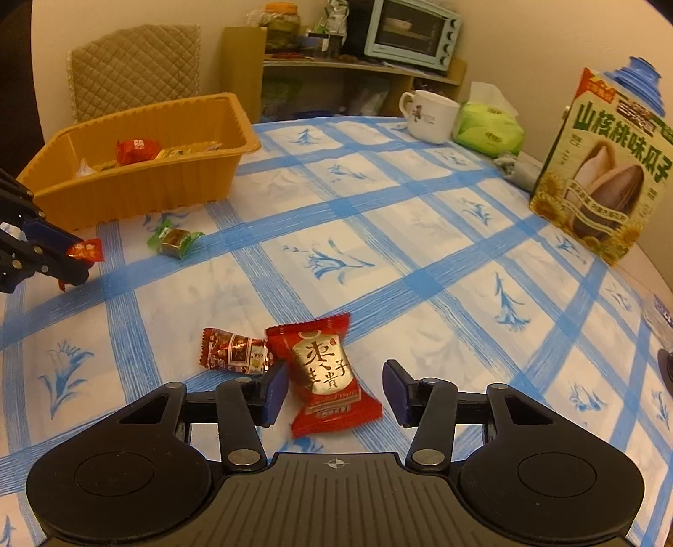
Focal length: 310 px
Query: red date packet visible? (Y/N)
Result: Y.
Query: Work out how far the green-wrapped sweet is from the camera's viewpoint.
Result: About 22.5 cm.
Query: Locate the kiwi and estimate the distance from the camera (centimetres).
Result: The camera can't see the kiwi from here.
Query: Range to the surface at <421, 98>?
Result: About 45.1 cm.
